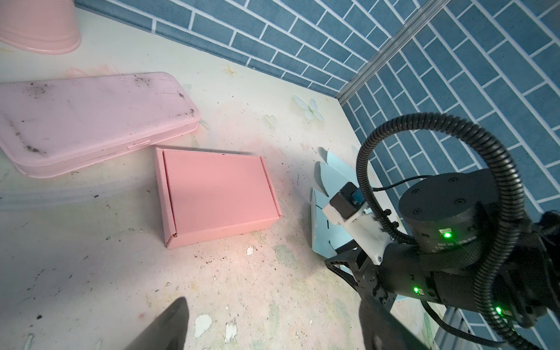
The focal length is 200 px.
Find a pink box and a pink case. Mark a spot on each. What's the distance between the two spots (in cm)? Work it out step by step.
Pink box: pixel (218, 201), depth: about 25.0 cm
Pink case: pixel (71, 123), depth: about 20.7 cm
Gap across the image: about 16.5 cm
Depth gap = 25.0 - 20.7 = 4.3 cm
Straight-line distance = sqrt(gap across the image^2 + depth gap^2) = sqrt(16.5^2 + 4.3^2) = 17.1 cm
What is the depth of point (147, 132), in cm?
25.1
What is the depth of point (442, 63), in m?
0.560
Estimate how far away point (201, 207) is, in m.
0.234
